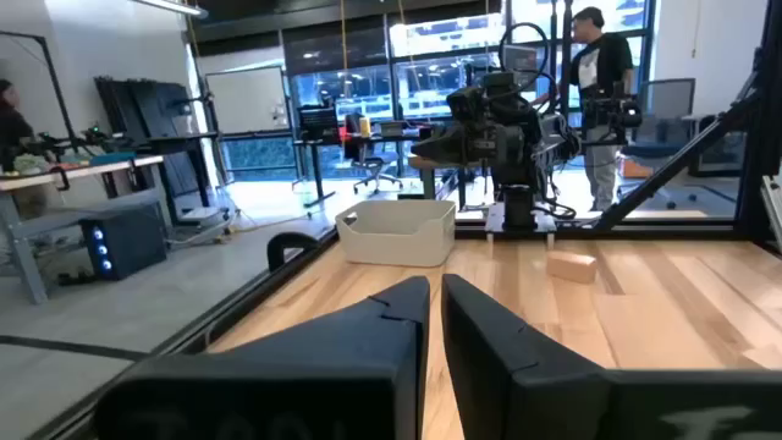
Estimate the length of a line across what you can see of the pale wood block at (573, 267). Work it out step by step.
Actual size: about 6.7 cm
Edges: (546, 263), (595, 271)
Size in the image = sqrt((595 - 546)^2 + (271 - 263)^2) = 50 px
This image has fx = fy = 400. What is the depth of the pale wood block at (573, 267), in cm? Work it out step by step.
Depth = focal length * actual size / size in the image = 400 * 6.7 / 50 = 53.6 cm
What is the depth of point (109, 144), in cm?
334.6
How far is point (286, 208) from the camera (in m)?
4.391
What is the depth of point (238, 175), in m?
4.833
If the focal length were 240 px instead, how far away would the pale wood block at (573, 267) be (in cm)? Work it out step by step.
Depth = focal length * actual size / size in the image = 240 * 6.7 / 50 = 32.2 cm
